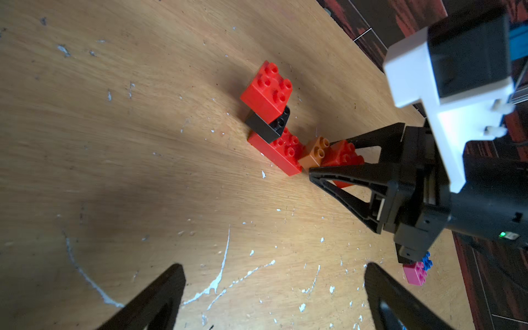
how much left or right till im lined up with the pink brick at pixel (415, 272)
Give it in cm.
It comes to 25.8 cm to the right.
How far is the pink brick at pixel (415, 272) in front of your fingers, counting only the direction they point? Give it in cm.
Around 15.0 cm to go.
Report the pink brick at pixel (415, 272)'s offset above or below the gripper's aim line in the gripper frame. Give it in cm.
Moving 21.6 cm down aligns it.
